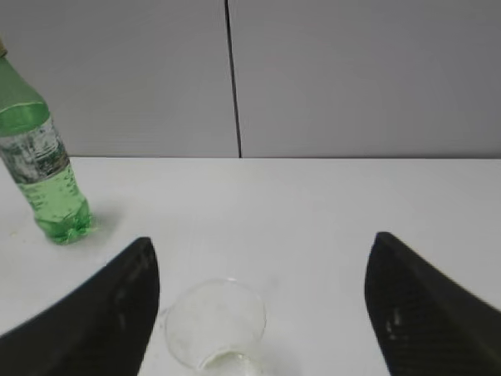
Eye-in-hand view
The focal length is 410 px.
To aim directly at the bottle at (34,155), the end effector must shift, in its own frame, down.
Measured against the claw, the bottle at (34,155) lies left.
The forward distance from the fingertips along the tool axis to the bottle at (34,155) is 29 centimeters.
